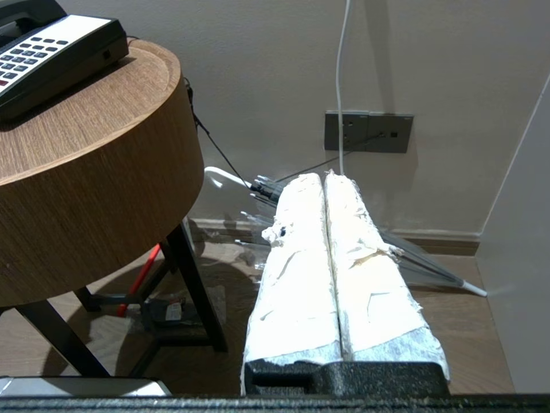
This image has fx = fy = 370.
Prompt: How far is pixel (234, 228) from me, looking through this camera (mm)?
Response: Approx. 1060 millimetres.

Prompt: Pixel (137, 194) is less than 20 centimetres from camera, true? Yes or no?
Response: No.

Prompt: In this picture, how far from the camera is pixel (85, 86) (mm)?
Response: Approx. 467 millimetres.

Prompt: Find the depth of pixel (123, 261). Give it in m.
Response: Approx. 0.440 metres.

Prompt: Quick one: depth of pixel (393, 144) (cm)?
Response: Approx. 80.1 centimetres.

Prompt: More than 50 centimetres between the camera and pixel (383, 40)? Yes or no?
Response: Yes.

